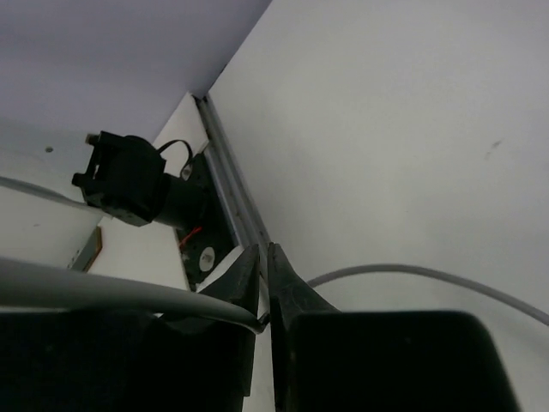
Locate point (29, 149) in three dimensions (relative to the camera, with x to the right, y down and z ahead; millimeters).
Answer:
(-234, -56, 318)

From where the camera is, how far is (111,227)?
0.719 meters

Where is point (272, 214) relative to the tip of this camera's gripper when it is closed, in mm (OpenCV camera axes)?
(1, -13, 202)

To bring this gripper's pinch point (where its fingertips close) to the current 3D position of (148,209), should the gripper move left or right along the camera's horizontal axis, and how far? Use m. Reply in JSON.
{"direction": "left", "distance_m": 0.133}

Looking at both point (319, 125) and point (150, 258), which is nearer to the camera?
point (319, 125)

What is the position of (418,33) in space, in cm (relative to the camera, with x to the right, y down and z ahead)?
(12.1, -14.8, 28.5)

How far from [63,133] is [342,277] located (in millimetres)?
303

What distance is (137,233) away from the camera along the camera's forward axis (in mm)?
605

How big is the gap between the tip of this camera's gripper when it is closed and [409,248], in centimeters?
12.7

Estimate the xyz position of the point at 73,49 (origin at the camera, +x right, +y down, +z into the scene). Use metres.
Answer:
(-0.322, -0.253, 0.532)

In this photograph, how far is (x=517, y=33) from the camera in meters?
0.224

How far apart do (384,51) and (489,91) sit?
11.3 cm

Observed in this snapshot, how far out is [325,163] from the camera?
1.043 ft

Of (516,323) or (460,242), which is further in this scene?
(460,242)

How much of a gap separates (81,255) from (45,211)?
0.439 ft

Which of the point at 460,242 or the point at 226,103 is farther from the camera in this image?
the point at 226,103

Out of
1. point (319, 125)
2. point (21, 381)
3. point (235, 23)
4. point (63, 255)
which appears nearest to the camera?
point (21, 381)

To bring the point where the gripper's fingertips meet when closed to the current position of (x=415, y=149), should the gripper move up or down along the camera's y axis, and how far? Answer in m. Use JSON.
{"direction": "up", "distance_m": 0.063}

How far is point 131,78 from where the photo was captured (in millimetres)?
587

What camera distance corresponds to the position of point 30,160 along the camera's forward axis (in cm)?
32.0

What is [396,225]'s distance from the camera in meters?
0.244

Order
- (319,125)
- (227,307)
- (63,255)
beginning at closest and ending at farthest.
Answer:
(227,307) < (319,125) < (63,255)

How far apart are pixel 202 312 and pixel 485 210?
0.638ft

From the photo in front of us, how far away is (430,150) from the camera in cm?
24.3

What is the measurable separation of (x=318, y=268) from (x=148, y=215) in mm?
205

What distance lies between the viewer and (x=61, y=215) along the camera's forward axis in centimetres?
71.9

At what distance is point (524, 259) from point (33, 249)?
897 mm
